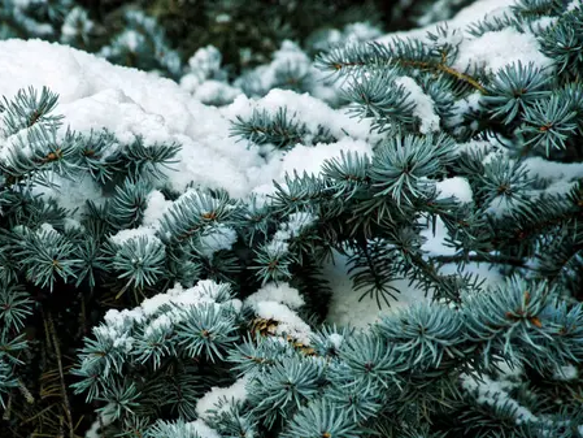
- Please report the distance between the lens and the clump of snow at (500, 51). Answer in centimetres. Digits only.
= 99.9
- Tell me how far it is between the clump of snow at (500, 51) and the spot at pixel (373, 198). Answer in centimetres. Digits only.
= 25.1
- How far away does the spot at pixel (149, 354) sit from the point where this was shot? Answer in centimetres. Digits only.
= 83.4
